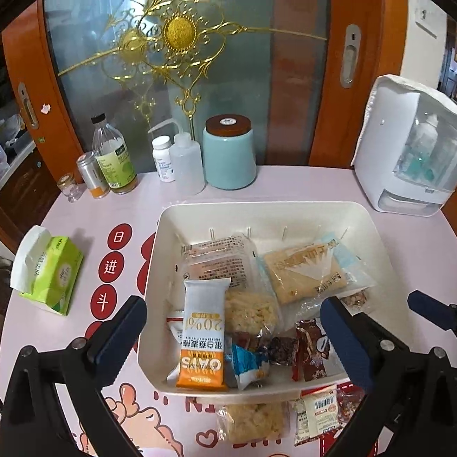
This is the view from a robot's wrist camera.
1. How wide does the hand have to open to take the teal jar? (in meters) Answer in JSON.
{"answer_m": 0.10}
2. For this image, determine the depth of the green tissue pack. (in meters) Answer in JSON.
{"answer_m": 0.27}
